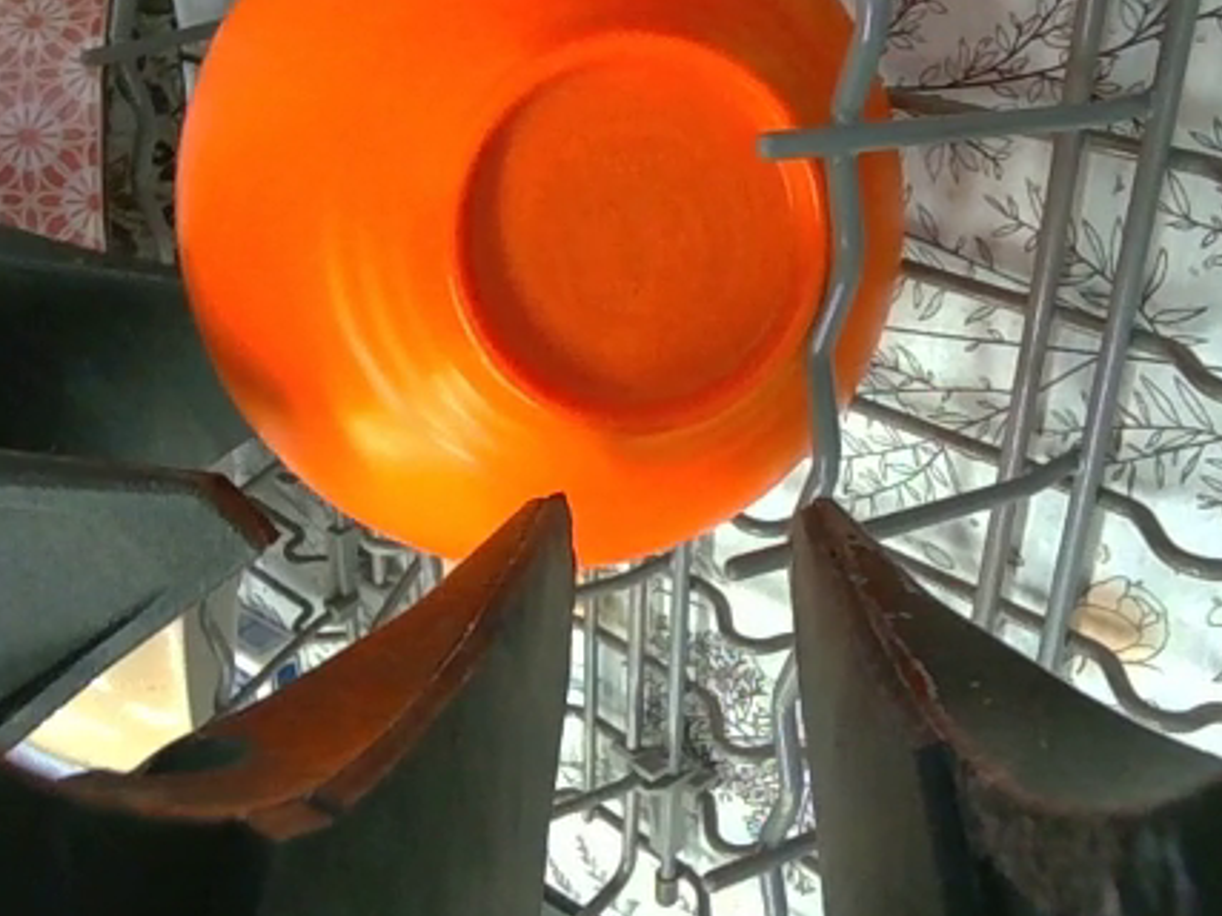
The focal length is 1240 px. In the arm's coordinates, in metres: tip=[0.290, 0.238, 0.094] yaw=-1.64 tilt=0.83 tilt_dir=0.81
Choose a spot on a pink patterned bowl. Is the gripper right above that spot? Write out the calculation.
Pink patterned bowl: at (21, 101)
Spot straight below the gripper: (802, 453)
Error right in the picture ~ -0.182 m
Error up in the picture ~ 0.032 m
Picture right, in the arm's axes = (cos(yaw), sin(yaw)) = (cos(-1.64), sin(-1.64)) = (-0.069, -0.998)
Picture up, in the arm's axes = (-sin(yaw), cos(yaw)) = (0.998, -0.069)
Move = error right * picture right + error up * picture up = -0.182 * (-0.069, -0.998) + 0.032 * (0.998, -0.069) = (0.044, 0.179) m
New position = tip + move = (0.290, 0.238) + (0.044, 0.179) = (0.334, 0.417) m
Distance to move = sqrt(0.044**2 + 0.179**2) = 0.184 m
Lined up (within 0.02 m)? 0.184 >= 0.02, so no
